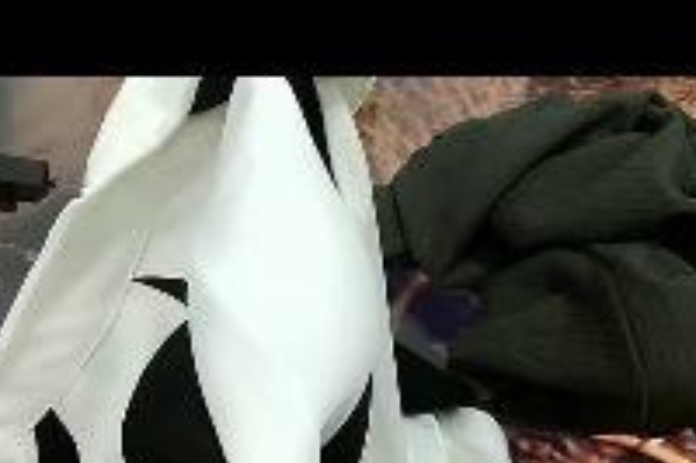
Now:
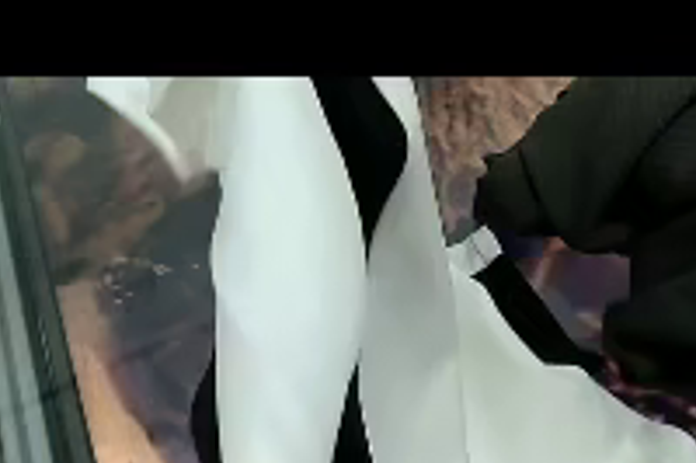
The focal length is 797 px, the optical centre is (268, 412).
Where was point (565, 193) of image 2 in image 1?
[428, 229]
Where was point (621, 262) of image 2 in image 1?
[471, 298]
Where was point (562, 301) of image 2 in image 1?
[416, 329]
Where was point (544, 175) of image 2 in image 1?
[411, 211]
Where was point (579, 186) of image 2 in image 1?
[441, 224]
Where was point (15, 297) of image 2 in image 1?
out of view
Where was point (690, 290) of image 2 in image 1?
[527, 327]
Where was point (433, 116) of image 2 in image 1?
hidden
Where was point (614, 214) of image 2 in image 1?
[471, 254]
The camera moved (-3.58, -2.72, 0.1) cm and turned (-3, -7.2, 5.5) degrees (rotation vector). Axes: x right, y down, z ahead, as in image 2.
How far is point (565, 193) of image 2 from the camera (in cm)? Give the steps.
In image 1: (428, 229)
Lens distortion: small
Corrected for the turn = (428, 229) rotated by (3, 7.2, -5.5) degrees = (517, 157)
Disparity in x = 517 − 565 = -48 px
Pixels from centre = 517 − 268 = 249 px
Depth = (focal length × move right − pixels from centre × move ahead) / disparity = (797 × (-3.58) − 249 × 0.1) / (-48) = (-2853.26 − 24.9) / (-48) = -2878.16 / (-48) = 60.0 cm
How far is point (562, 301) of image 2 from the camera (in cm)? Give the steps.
In image 1: (416, 329)
Lens distortion: small
Corrected for the turn = (416, 329) rotated by (3, 7.2, -5.5) degrees = (513, 264)
Disparity in x = 513 − 562 = -49 px
Pixels from centre = 513 − 268 = 245 px
Depth = (focal length × move right − pixels from centre × move ahead) / disparity = (797 × (-3.58) − 245 × 0.1) / (-49) = (-2853.26 − 24.5) / (-49) = -2877.76 / (-49) = 58.7 cm
